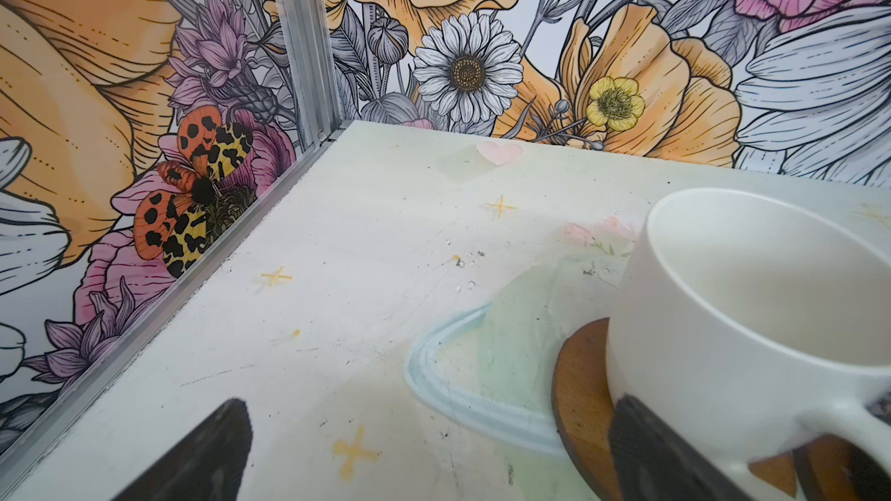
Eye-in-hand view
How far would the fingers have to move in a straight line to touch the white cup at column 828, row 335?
~154 millimeters
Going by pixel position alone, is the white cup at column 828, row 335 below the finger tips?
no
